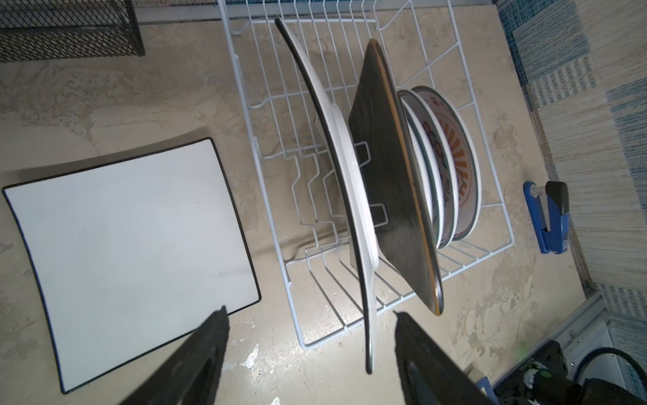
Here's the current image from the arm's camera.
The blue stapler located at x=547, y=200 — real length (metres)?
0.149 meters
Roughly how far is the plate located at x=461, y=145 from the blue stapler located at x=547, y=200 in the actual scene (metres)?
0.449 meters
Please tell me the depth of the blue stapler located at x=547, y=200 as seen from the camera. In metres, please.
0.485 meters
